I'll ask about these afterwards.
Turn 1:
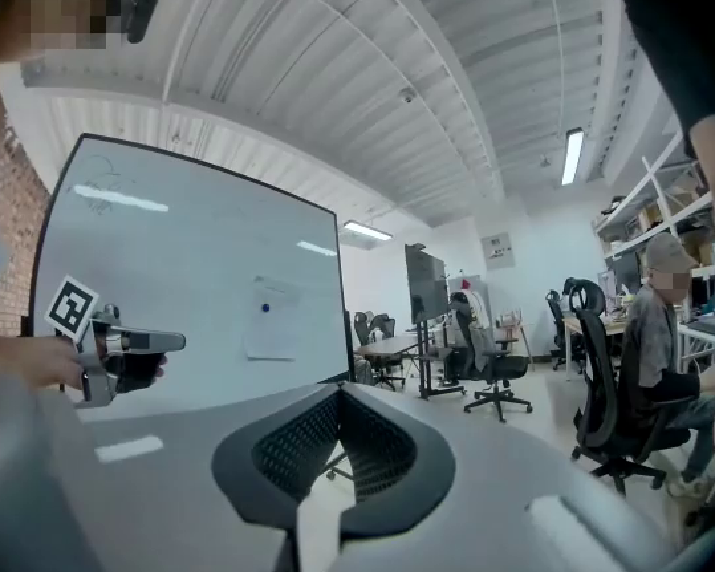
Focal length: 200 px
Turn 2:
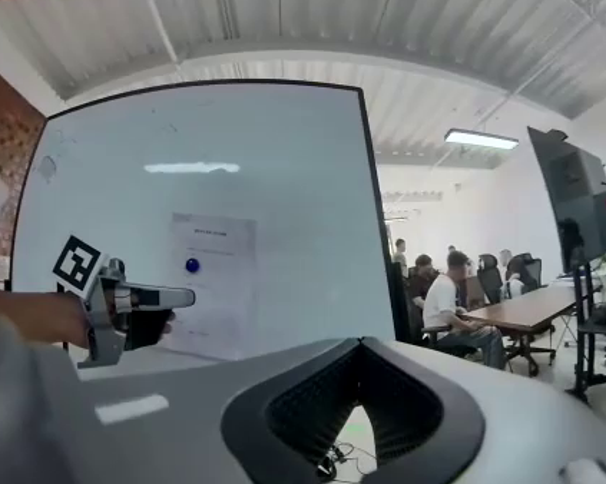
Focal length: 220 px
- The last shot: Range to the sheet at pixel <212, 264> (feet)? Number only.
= 1.6
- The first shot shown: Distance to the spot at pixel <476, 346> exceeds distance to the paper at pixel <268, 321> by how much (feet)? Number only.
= 3.2
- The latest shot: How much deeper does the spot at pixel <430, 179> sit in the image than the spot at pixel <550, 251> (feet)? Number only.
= 5.3
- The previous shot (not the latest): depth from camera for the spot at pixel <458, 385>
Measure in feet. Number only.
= 7.8
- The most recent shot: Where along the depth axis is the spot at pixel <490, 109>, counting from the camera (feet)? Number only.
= 5.5
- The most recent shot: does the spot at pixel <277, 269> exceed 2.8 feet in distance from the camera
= no
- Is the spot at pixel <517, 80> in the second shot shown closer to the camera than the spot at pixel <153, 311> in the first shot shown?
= no
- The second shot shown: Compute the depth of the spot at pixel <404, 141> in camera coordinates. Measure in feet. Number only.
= 8.8
